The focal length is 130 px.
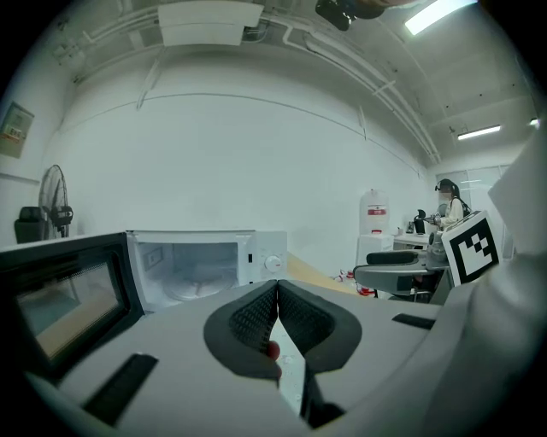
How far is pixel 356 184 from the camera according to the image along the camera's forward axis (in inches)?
51.83

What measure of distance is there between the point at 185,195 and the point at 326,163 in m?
1.27

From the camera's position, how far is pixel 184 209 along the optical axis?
31.76 inches

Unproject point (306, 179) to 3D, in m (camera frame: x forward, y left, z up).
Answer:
(1.100, -0.280, 0.338)

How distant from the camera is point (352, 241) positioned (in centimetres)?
128.0

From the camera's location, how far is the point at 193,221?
82.8cm

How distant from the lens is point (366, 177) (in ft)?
4.54

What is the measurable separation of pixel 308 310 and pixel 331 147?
151.0 centimetres

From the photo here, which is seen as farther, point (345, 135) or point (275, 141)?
point (345, 135)

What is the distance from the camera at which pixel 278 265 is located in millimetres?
295

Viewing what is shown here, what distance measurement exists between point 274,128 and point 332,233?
1.12 m

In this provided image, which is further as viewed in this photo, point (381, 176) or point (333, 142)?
point (381, 176)

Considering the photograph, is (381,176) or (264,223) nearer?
(264,223)

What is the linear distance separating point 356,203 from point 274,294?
1535 millimetres

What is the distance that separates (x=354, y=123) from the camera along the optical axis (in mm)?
1371

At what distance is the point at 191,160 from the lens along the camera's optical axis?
81.0cm

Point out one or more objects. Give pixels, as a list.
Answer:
- open door [63, 298]

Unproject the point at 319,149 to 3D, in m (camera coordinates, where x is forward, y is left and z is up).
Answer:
(1.155, -0.439, 0.674)
